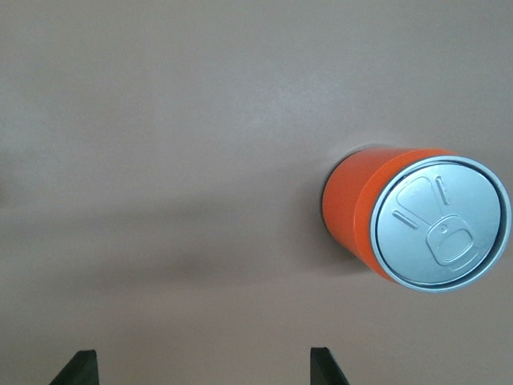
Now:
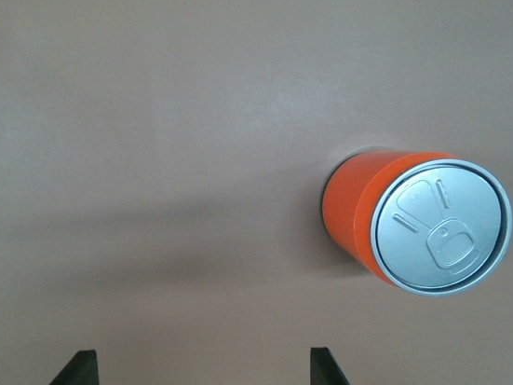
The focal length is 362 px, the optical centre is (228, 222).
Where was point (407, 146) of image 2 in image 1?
[407, 144]
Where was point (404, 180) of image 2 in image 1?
[404, 177]
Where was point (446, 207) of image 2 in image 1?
[445, 204]
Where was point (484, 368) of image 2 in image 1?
[483, 365]
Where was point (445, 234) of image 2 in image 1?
[445, 231]
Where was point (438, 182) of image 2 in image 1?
[438, 178]
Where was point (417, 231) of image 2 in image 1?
[417, 228]
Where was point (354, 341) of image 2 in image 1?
[353, 338]
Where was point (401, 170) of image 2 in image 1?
[401, 166]
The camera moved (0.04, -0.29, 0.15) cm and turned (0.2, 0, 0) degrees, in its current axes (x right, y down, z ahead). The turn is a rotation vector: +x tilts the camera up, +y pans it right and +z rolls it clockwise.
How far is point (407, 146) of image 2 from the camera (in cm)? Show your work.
Same point in image 1: (407, 144)
Lens distortion: small
With the camera's turn undone = (407, 144) rotated by (-0.2, 0, 0) degrees = (407, 145)
Shift in y = 145 − 146 = -1 px, too small to triangulate
Estimated depth ≈ 58.6 cm
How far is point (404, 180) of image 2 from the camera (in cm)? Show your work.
Same point in image 1: (404, 177)
Lens distortion: small
With the camera's turn undone = (404, 177) rotated by (-0.2, 0, 0) degrees = (404, 178)
Shift in y = 178 − 180 = -2 px, too small to triangulate
Estimated depth ≈ 41.7 cm
